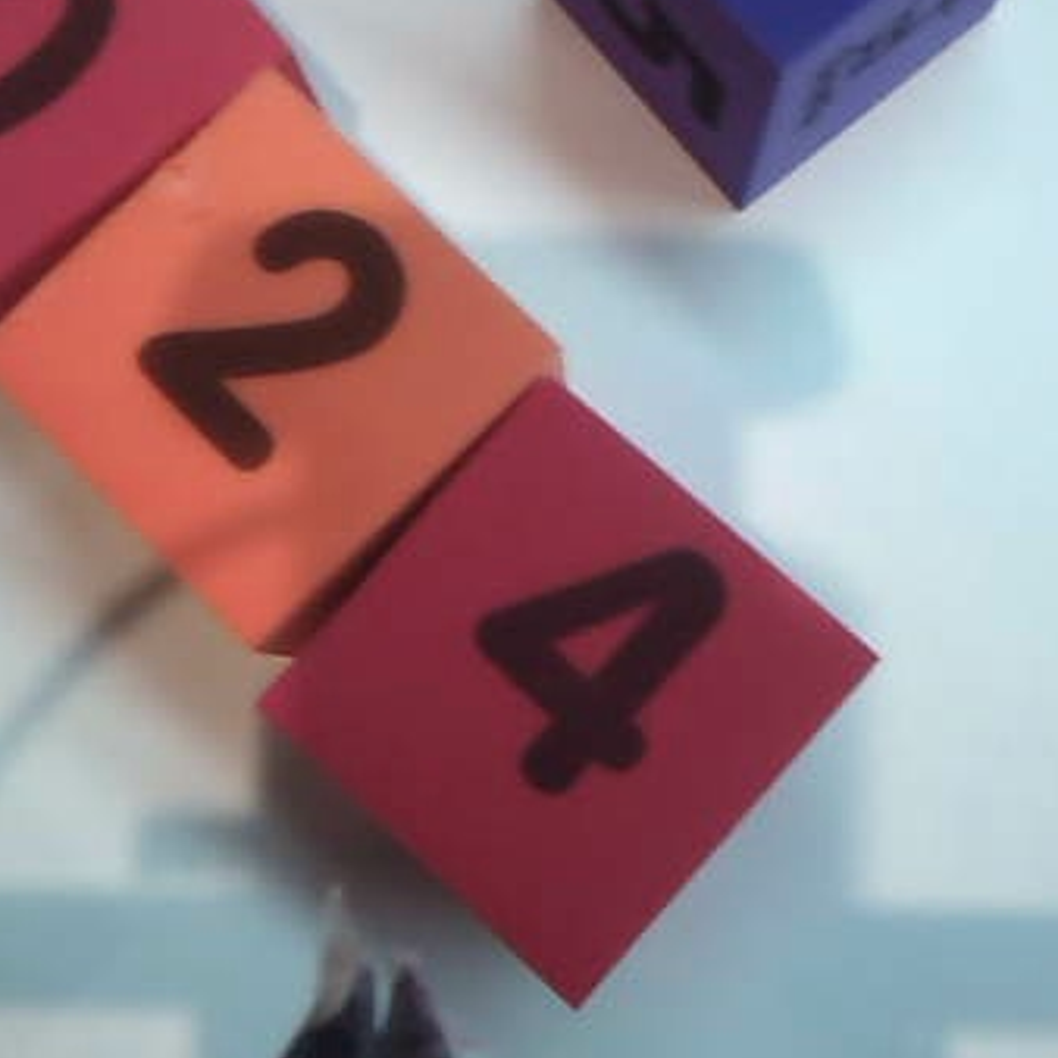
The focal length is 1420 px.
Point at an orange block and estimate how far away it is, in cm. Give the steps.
Pixel: (264, 355)
Edge pixels: (116, 208), (410, 503)
Apparent size = √((410 − 116)² + (503 − 208)²) = 416 px
Real size ≈ 5.0 cm
Depth = focal length × real size / apparent size = 1420 × 5.0 / 416 = 17.1 cm
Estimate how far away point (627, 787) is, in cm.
15.7
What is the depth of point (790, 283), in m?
0.216
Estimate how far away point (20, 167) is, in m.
0.172
